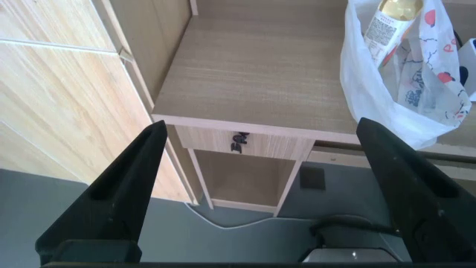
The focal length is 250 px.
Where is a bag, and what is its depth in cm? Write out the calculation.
Pixel: (412, 99)
Edge pixels: (340, 74), (459, 74)
Apparent size = 459 - 340 = 119 px
Real size ≈ 20.4 cm
Distance from the camera = focal length × real size / apparent size = 250 × 20.4 / 119 = 42.9 cm
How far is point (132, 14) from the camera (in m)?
0.380
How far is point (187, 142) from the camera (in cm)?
55.0
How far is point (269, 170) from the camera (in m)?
1.010
